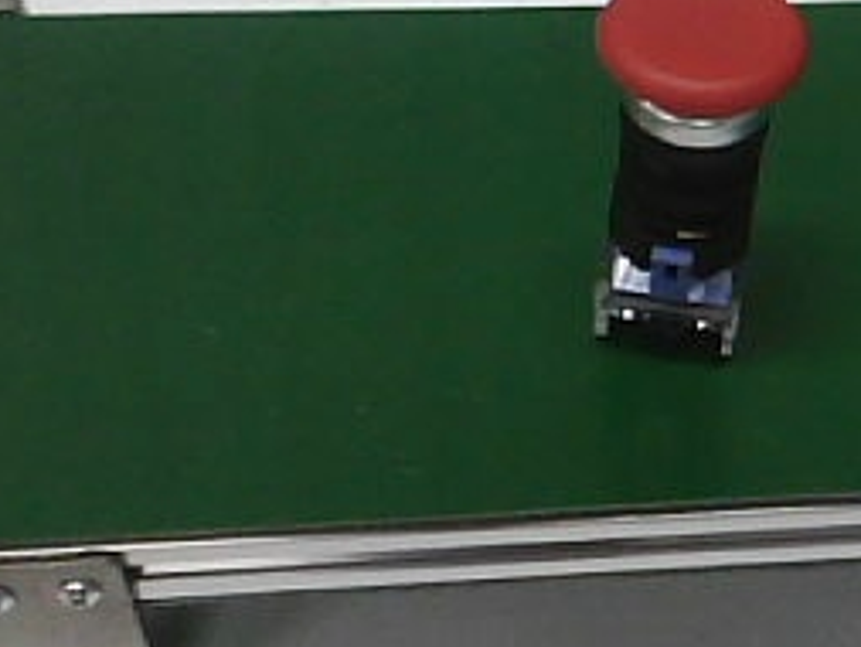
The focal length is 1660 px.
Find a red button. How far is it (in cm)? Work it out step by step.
Location: (702, 42)
Opposite edges: (600, 42), (808, 42)
Apparent span = 808 - 600 = 208 px
True span ~ 3.7 cm
Distance = focal length * true span / apparent span = 1660 * 3.7 / 208 = 29.5 cm
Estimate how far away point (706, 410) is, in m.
0.34
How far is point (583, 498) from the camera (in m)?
0.33
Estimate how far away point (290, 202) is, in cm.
36.7
